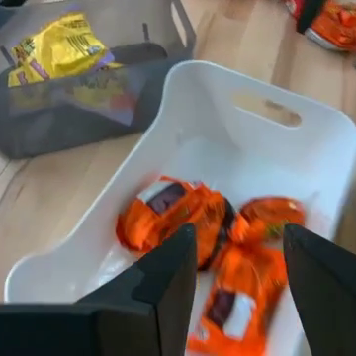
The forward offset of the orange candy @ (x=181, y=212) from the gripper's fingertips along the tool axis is 11.7 centimeters.
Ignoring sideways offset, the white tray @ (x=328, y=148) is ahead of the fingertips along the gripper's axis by 12.8 centimeters.
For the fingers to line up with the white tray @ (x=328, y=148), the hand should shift 7.3 centimeters to the right.
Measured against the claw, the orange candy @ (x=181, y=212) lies left.
